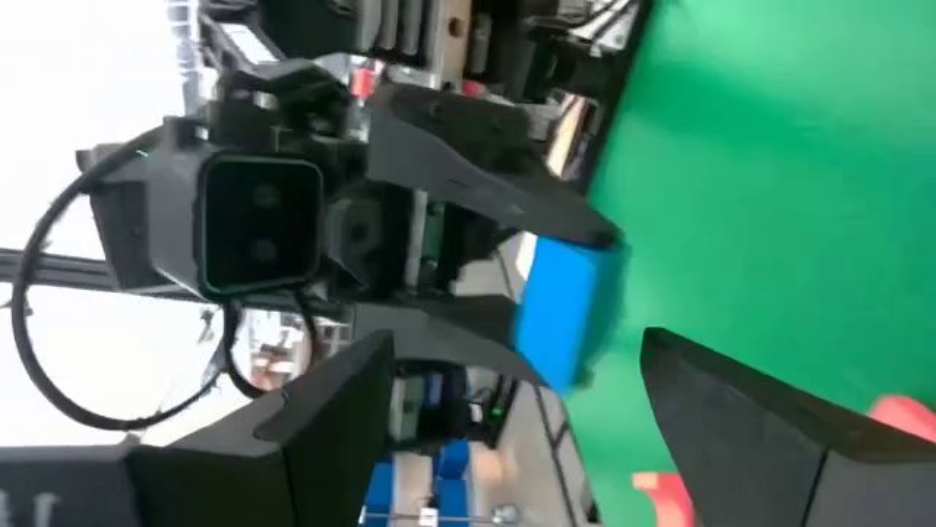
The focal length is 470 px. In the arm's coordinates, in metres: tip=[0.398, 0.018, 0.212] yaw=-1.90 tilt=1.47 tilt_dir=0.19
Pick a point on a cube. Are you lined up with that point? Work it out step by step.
Cube: at (571, 308)
Spot straight below the gripper: (537, 349)
Error right in the picture ≈ 0.013 m
Error up in the picture ≈ 0.003 m
Picture right, in the arm's axes = (cos(yaw), sin(yaw)) = (cos(-1.90), sin(-1.90)) = (-0.323, -0.946)
Picture up, in the arm's axes = (-sin(yaw), cos(yaw)) = (0.946, -0.323)
Move = error right * picture right + error up * picture up = 0.013 * (-0.323, -0.946) + 0.003 * (0.946, -0.323) = (-0.001, -0.013) m
Target = tip + move = (0.398, 0.018) + (-0.001, -0.013) = (0.397, 0.005) m
Length of the move = sqrt((-0.001)^2 + (-0.013)^2) = 0.013 m
Lined up (within 0.02 m)? 0.013 < 0.02, so yes
